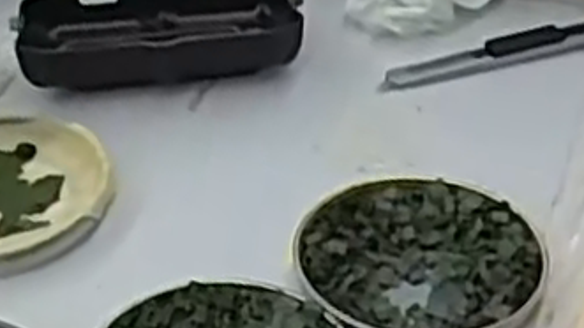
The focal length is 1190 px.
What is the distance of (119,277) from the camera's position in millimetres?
392

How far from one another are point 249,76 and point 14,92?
0.092 metres

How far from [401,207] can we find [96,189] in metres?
0.106

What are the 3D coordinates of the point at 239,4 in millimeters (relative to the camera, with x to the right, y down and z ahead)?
(-22, -67, 505)

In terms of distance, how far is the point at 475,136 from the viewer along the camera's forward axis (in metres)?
0.489

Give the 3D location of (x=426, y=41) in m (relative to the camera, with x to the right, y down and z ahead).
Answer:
(0.056, -0.051, 0.498)

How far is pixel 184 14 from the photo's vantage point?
506 millimetres

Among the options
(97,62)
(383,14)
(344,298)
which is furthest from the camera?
(383,14)

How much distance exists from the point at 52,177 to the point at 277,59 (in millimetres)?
104

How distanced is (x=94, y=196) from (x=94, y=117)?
0.173 ft

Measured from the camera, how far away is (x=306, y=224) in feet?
1.291

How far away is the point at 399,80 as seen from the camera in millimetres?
479

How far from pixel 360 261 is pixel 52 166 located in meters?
0.125

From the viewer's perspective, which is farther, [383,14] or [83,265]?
[383,14]

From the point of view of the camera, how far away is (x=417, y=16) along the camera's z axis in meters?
0.503

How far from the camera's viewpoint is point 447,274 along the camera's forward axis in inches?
14.95

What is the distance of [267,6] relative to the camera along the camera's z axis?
505 mm

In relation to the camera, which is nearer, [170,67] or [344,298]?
[344,298]

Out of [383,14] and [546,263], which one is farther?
[383,14]

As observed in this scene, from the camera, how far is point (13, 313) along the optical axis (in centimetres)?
38.1

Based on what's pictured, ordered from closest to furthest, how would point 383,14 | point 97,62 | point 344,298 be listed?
point 344,298, point 97,62, point 383,14

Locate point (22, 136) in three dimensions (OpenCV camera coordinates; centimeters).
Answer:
(-10.0, -1.0, 44.3)

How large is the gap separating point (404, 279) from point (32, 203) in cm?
13.3
